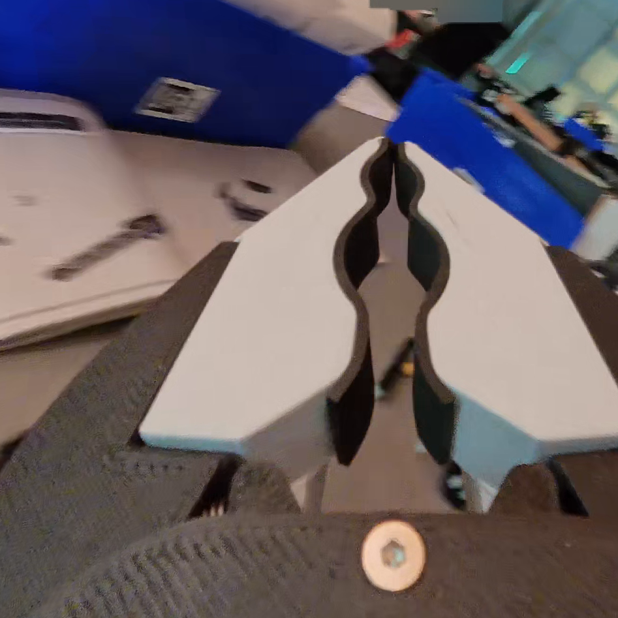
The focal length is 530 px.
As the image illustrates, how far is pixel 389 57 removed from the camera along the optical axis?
247.6 centimetres

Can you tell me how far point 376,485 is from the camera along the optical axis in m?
0.264

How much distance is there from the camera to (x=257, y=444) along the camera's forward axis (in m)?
0.071

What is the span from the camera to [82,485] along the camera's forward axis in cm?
7.1

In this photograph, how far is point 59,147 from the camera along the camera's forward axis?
0.827ft

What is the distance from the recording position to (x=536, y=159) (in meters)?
0.596
